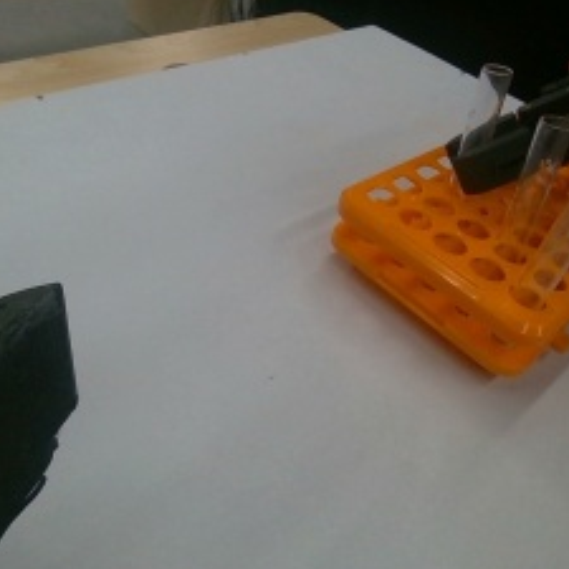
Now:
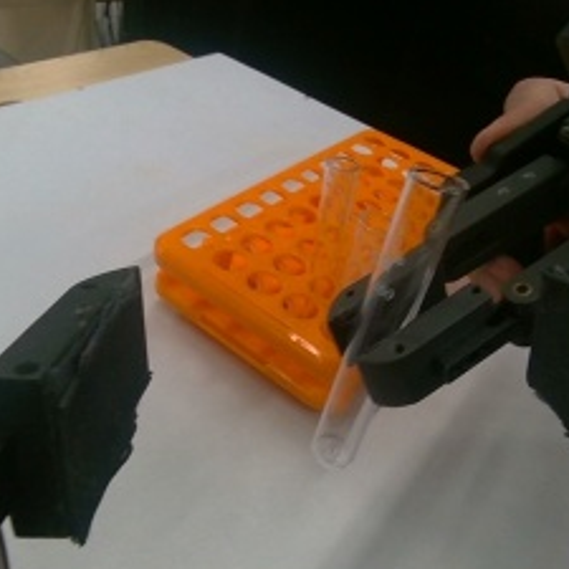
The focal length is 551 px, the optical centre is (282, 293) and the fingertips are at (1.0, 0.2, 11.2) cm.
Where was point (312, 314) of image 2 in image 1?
[500, 278]
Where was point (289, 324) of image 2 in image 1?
[478, 285]
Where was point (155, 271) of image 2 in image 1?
[335, 223]
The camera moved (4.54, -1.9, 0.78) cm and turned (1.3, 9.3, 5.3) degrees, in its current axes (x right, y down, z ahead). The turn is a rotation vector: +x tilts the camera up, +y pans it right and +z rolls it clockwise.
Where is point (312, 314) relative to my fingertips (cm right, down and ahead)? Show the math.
In image 1: (500, 278)
Lens distortion: small
Without the rotation = (500, 278) rotated by (-1.3, -9.3, -5.3) degrees = (400, 276)
Parallax in x = 400 − 312 = 88 px
Pixels from centre = 400 − 282 = 118 px
Depth = (focal length × move right − pixels from centre × move ahead) / parallax = (551 × 4.54 − 118 × 0.78) / 88 = (2501.54 − 92.04) / 88 = 2409.5 / 88 = 27.4 cm
Right of the camera = (x − centre x) × depth / focal length = (312 − 282) × 27.4 / 551 = 1.5 cm
Down from the camera = (y − centre y) × depth / focal length = (314 − 293) × 27.4 / 551 = 1.0 cm
From the fingertips = (right, down, depth) − fingertips = (1.5, 1.0, 27.4) − (1.0, 0.2, 11.2) = (0.5, 0.8, 16.2) cm
Would the fingertips close on that exact spot? no
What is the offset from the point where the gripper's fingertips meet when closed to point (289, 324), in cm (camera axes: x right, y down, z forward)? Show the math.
In image 1: (478, 285)
Lens distortion: small
Without the rotation = (478, 285) rotated by (-1.3, -9.3, -5.3) degrees = (381, 284)
Parallax in x = 381 − 289 = 92 px
Pixels from centre = 381 − 282 = 99 px
Depth = (focal length × move right − pixels from centre × move ahead) / parallax = (551 × 4.54 − 99 × 0.78) / 92 = (2501.54 − 77.22) / 92 = 2424.32 / 92 = 26.4 cm
Right of the camera = (x − centre x) × depth / focal length = (289 − 282) × 26.4 / 551 = 0.3 cm
Down from the camera = (y − centre y) × depth / focal length = (324 − 293) × 26.4 / 551 = 1.5 cm
From the fingertips = (right, down, depth) − fingertips = (0.3, 1.5, 26.4) − (1.0, 0.2, 11.2) = (-0.7, 1.3, 15.2) cm
Would the fingertips close on that exact spot? no
